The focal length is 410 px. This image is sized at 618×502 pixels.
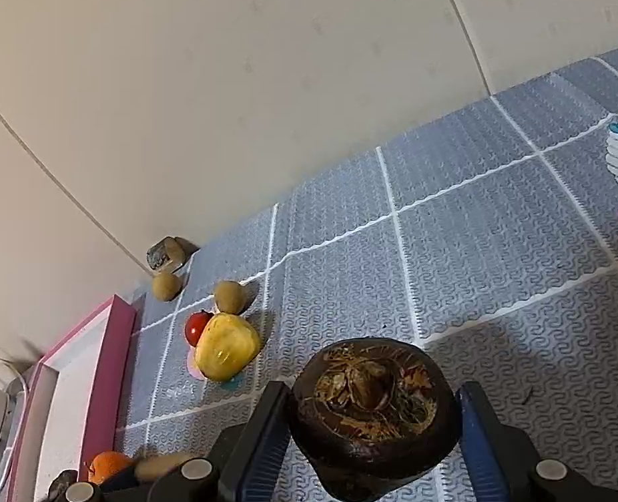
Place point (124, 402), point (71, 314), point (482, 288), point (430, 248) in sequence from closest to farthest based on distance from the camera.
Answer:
point (482, 288) < point (430, 248) < point (124, 402) < point (71, 314)

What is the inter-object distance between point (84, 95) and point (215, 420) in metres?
0.292

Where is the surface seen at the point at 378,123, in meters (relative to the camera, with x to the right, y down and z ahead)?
(0.055, -0.108, 0.331)

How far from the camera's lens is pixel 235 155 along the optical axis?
35.4 centimetres

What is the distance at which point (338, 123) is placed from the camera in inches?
13.11

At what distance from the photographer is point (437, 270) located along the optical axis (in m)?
0.216

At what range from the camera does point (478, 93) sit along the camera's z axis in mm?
308

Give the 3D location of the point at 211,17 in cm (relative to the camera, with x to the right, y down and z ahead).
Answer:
(-8.1, -18.0, 27.6)

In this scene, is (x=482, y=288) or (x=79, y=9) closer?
(x=482, y=288)

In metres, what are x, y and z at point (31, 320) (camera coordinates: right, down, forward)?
(-0.420, 0.092, 0.505)

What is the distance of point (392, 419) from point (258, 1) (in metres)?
0.295

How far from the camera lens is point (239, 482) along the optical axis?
0.072 meters

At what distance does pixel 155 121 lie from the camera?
0.331m

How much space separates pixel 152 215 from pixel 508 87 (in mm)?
353

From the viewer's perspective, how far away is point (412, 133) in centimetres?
32.6

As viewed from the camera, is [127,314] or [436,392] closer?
[436,392]

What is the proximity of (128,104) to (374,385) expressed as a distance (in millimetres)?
323

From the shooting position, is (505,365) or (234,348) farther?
(234,348)

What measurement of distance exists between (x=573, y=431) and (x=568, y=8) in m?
0.323

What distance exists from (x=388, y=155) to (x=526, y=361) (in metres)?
0.212

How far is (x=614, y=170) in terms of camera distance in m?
0.184

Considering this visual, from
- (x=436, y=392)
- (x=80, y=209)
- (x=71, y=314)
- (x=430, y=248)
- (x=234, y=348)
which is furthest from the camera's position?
(x=71, y=314)

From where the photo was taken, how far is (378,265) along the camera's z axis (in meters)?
0.246
